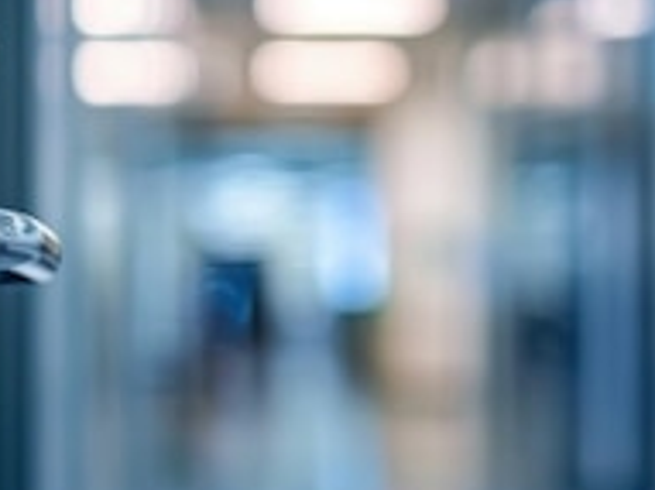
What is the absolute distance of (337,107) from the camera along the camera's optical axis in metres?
15.2

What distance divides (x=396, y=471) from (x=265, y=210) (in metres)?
10.3

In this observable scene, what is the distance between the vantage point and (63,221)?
1.47m

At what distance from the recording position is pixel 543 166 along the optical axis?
8092 mm

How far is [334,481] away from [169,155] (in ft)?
8.47

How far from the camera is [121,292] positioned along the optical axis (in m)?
3.21

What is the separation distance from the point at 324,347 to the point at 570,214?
12.2 meters

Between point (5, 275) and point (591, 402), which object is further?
point (591, 402)

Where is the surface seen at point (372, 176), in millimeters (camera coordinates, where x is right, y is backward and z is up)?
(400, -15665, 617)

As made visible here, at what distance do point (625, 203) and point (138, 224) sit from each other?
2626 millimetres

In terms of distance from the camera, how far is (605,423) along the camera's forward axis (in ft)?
21.6

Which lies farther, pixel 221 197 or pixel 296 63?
pixel 221 197

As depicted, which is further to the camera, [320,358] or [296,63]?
[320,358]

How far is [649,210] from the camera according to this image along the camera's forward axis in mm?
5781

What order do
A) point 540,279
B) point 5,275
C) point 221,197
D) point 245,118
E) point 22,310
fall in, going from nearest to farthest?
point 5,275
point 22,310
point 540,279
point 245,118
point 221,197

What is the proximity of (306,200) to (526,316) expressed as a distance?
9541 millimetres

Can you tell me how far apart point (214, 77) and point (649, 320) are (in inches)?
245

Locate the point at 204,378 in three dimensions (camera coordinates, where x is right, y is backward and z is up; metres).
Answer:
(-0.91, -12.74, -0.99)

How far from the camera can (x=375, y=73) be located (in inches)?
518

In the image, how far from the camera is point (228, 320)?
17808 millimetres

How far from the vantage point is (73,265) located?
1.73m

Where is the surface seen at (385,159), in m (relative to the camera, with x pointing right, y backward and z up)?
(0.46, -13.78, 0.68)

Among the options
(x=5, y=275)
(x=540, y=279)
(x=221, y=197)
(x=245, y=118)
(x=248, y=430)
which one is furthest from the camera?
(x=221, y=197)
